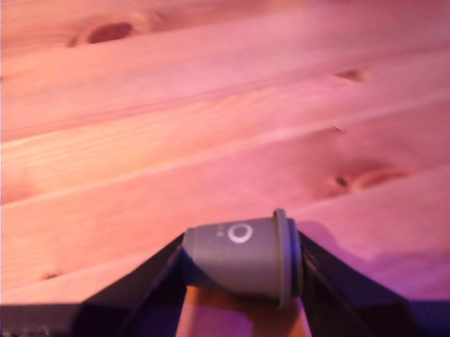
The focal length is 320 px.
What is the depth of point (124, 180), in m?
0.178
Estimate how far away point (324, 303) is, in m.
0.093
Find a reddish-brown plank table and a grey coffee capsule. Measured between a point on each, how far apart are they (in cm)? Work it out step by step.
Reddish-brown plank table: pixel (211, 126), depth ≈ 20.2 cm
Grey coffee capsule: pixel (239, 254), depth ≈ 10.7 cm
Offset across the image ≈ 5.7 cm
Depth offset = 20.2 − 10.7 = 9.5 cm
Distance = √(offset across the image² + depth offset²) = √(5.7² + 9.5²) = 11.1 cm
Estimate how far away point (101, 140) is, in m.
0.196
